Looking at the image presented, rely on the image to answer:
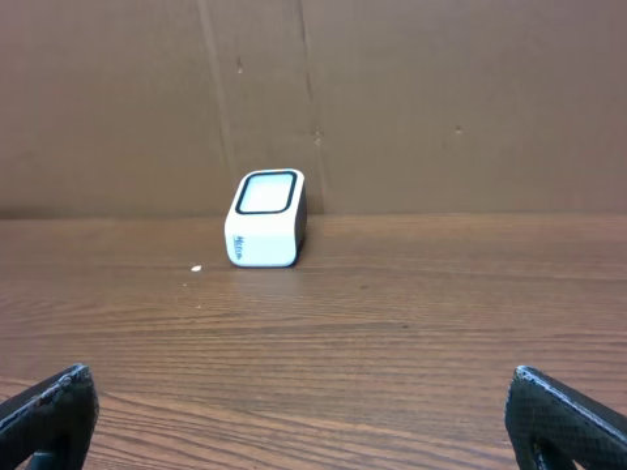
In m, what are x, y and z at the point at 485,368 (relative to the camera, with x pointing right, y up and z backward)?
(0.138, -0.107, -0.344)

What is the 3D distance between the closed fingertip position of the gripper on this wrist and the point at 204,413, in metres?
0.271

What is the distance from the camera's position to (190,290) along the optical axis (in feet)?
1.651

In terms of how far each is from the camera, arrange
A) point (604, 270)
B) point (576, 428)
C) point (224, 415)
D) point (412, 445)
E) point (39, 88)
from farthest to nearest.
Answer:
point (39, 88) → point (604, 270) → point (224, 415) → point (412, 445) → point (576, 428)

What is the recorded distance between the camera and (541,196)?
22.66 inches

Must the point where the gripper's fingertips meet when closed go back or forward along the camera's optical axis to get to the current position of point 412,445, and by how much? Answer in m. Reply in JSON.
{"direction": "forward", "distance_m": 0.193}

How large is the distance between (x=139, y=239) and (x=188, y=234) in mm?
80

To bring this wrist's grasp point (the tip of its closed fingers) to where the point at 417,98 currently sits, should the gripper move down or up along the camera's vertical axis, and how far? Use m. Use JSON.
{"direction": "up", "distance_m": 0.214}

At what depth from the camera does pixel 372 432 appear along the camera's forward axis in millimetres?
300

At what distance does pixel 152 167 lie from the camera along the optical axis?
0.712m

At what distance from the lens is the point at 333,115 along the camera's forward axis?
597 mm

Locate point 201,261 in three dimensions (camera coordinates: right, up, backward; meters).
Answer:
(-0.151, -0.036, -0.568)

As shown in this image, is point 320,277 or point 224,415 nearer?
point 224,415

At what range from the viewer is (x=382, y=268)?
0.500m

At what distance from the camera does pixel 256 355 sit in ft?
1.269

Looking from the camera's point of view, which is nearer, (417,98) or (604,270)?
(604,270)

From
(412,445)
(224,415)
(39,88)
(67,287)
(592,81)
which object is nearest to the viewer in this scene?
(412,445)

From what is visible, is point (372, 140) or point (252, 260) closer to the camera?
point (252, 260)

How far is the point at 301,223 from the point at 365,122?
17.1 centimetres

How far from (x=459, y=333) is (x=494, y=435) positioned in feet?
0.351

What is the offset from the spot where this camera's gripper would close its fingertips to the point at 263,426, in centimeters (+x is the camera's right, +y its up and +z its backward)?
(-3.4, -10.8, -22.0)

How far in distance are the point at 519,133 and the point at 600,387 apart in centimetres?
33.9

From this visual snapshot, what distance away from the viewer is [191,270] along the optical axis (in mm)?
548

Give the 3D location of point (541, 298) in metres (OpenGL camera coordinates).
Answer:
(0.221, -0.061, -0.417)

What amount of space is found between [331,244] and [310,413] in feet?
0.915

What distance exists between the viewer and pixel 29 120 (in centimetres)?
73.6

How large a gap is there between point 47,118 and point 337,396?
0.705m
